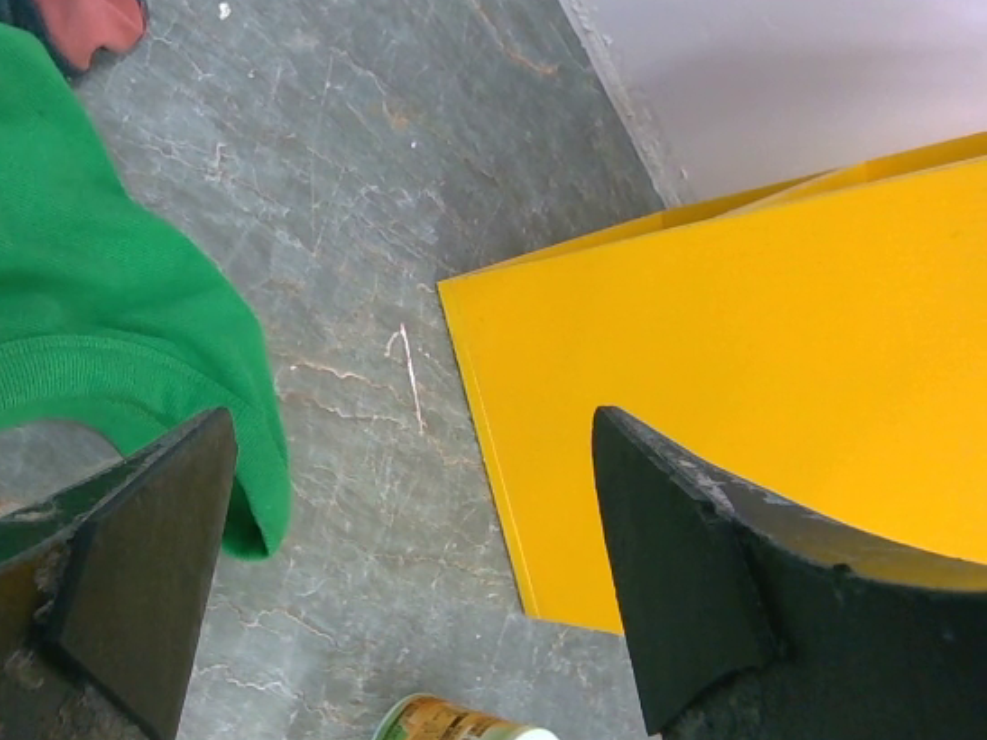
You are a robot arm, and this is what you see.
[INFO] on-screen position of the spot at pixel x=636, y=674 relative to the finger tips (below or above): below
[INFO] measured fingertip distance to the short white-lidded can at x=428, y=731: 29 cm
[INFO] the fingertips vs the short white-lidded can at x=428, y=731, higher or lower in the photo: higher
